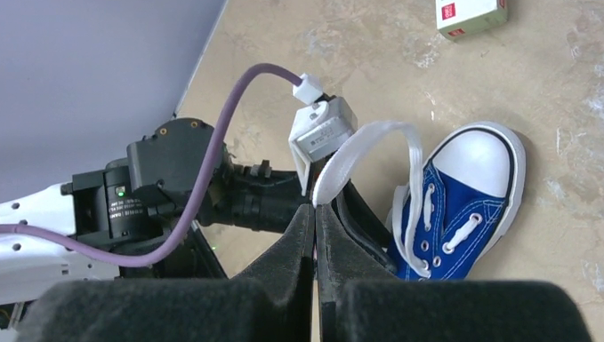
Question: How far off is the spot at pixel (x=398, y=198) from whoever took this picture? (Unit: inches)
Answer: approximately 15.0 inches

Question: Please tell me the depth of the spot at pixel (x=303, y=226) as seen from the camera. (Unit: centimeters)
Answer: approximately 11.4 centimeters

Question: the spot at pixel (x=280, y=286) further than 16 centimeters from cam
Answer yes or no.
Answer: no

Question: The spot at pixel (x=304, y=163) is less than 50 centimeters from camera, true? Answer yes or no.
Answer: yes

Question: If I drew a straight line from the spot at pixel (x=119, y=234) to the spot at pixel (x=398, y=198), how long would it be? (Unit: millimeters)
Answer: approximately 251 millimeters

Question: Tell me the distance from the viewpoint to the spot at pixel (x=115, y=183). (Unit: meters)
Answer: approximately 0.325 meters

